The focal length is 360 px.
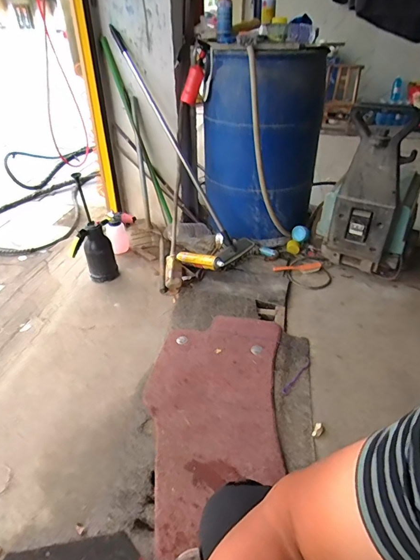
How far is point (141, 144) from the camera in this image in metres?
1.792

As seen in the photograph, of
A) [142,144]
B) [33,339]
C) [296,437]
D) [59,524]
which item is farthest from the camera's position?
[142,144]

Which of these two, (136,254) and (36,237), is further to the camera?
(36,237)

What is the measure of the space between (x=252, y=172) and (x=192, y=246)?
489 mm

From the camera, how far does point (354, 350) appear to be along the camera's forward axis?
4.371 feet

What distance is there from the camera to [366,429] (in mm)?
1077

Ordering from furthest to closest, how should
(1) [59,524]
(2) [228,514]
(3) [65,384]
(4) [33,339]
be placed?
1. (4) [33,339]
2. (3) [65,384]
3. (1) [59,524]
4. (2) [228,514]

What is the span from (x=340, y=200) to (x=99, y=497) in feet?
4.400

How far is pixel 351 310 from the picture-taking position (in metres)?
1.508

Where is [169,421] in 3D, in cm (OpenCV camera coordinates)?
(-12.1, 42.5, 110.2)

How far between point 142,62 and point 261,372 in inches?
56.65

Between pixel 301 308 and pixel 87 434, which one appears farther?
pixel 301 308

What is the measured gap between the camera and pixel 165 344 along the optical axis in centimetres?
136.7

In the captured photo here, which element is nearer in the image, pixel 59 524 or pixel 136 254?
pixel 59 524

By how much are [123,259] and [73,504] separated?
1127 mm

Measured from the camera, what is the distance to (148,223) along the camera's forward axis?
6.494 ft

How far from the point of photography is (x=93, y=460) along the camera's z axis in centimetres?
102.3

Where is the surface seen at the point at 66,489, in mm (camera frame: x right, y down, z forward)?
(-373, 544, 966)

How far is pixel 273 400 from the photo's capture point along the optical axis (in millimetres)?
1155

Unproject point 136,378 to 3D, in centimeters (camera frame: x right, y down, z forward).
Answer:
(-25.3, 33.6, 125.7)

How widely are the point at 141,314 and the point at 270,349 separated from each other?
1.811 ft

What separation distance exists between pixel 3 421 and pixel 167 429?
0.505 meters

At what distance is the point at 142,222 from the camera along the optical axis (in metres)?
1.973
